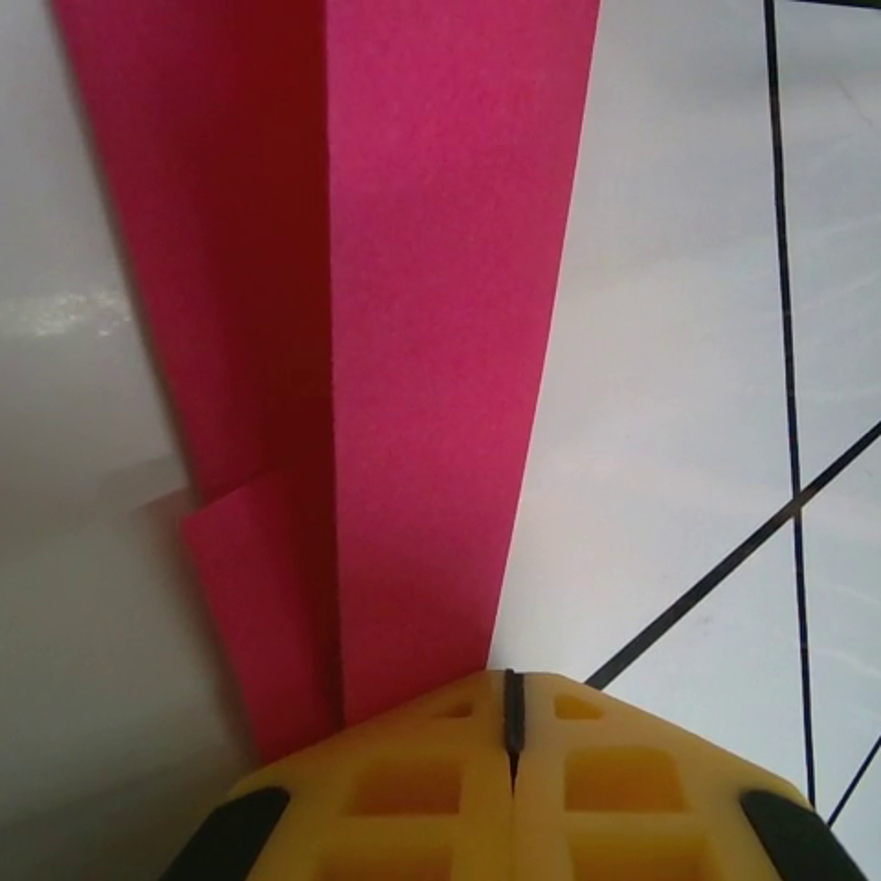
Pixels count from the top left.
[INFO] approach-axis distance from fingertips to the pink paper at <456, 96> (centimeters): 1.0
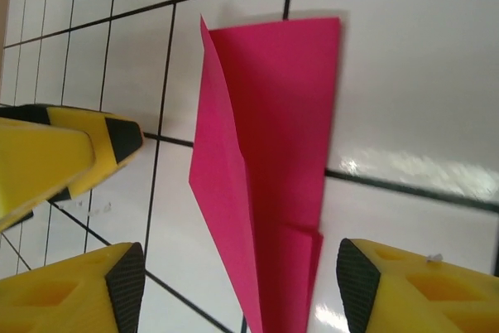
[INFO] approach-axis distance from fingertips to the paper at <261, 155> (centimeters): 8.2
